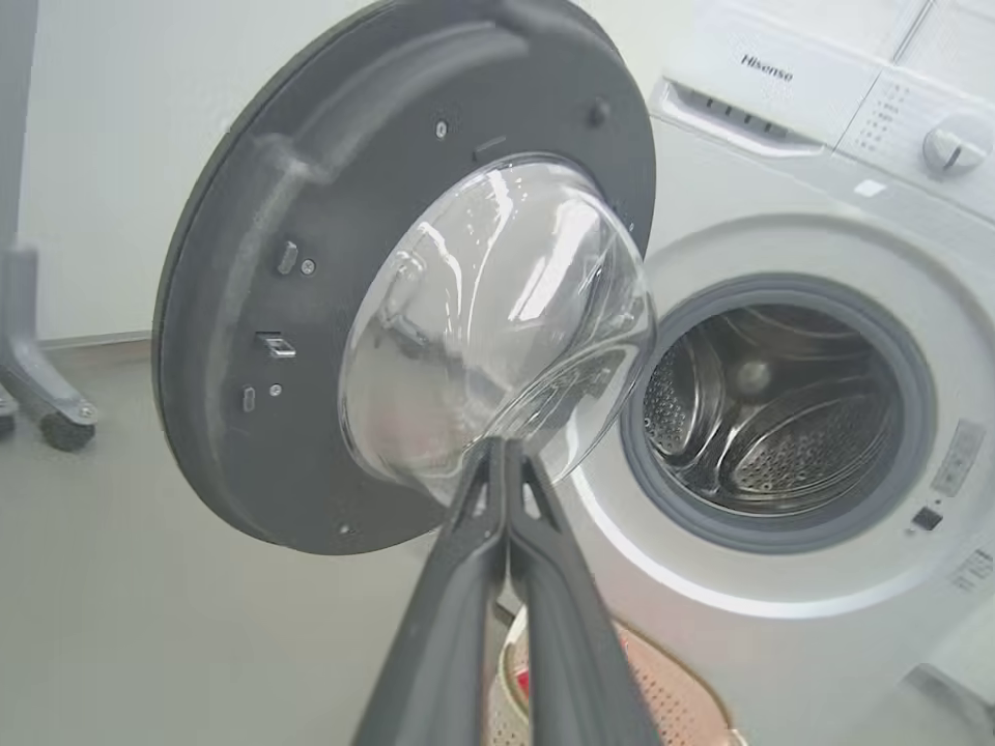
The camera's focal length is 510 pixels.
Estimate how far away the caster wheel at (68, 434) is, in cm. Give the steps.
True size ~ 5.9 cm
Edge pixels: (40, 424), (88, 442)
Size in pixels = sqrt((88 - 40)**2 + (442 - 424)**2) = 51 px
Distance from the camera = focal length * true size / size in pixels = 510 * 5.9 / 51 = 59.0 cm
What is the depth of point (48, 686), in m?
0.41
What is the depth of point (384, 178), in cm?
25.7
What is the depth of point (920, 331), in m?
0.51
